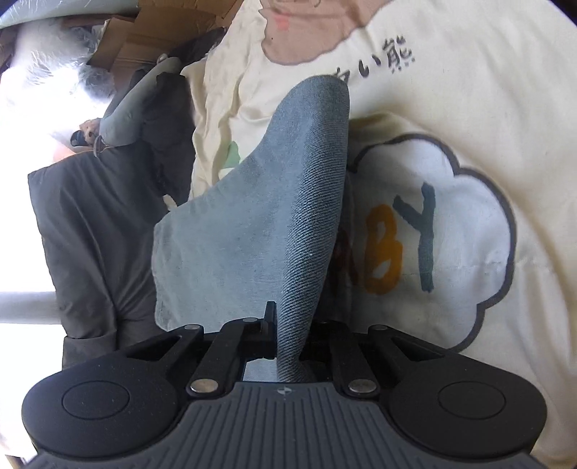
Input: Estimate how far the spot at pixel <418, 160> lies from the spot at pixel <236, 232> in the physical scene. Roughly is fine. Write numbers in words.
Output: Sixteen centimetres.
Input: What depth would a depth sensor at the camera report for the spot at pixel <236, 232>? Roughly is fine. Write numbers in words.
Output: Twenty-two centimetres.
Input: Estimate depth: the spot at pixel <418, 160>. Roughly is fine. Write numbers in words.
Output: Eleven centimetres.
Input: The spot at pixel <139, 240> from the spot at pixel <272, 343>, distance? Roughly is fine. Write numbers in words.
Output: Sixty-two centimetres.
Input: In terms of distance from the camera, does the spot at pixel <272, 343> exceed the spot at pixel <67, 245>? Answer yes or no.
Output: No.
